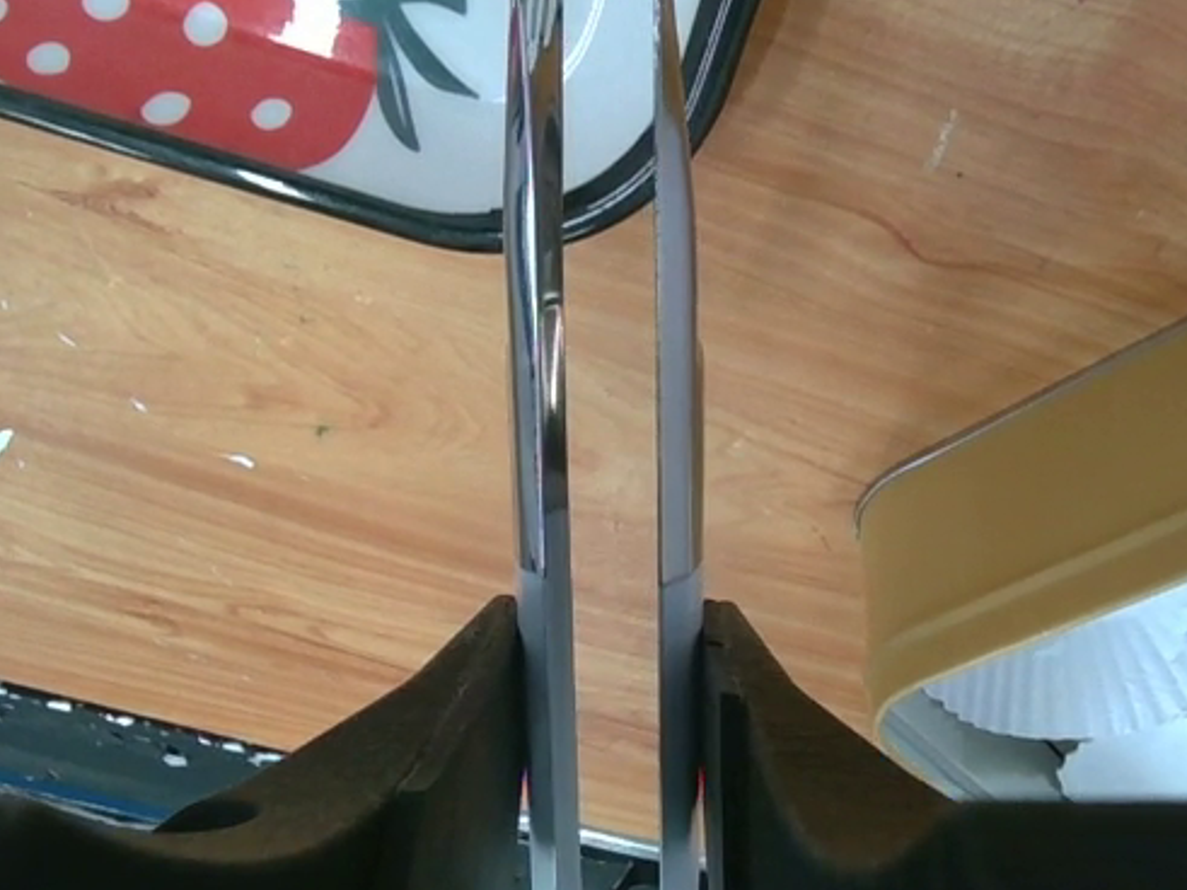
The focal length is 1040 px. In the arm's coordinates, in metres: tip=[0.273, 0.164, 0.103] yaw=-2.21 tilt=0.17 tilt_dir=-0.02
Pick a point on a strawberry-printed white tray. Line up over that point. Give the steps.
Strawberry-printed white tray: at (264, 44)
Going straight down, the gripper lands at: (672, 306)
Gap right in the picture: about -0.070 m
Gap up in the picture: about 0.052 m
Picture right, in the arm's axes = (cos(yaw), sin(yaw)) = (cos(-2.21), sin(-2.21)) = (-0.597, -0.803)
Picture up, in the arm's axes = (-sin(yaw), cos(yaw)) = (0.803, -0.597)
Move = gap right * picture right + gap up * picture up = -0.070 * (-0.597, -0.803) + 0.052 * (0.803, -0.597) = (0.084, 0.025) m
Target = tip + move = (0.273, 0.164) + (0.084, 0.025) = (0.357, 0.189) m
Distance to move = sqrt(0.084^2 + 0.025^2) = 0.088 m
Lined up before the move (within 0.02 m)? 0.088 >= 0.02, so no
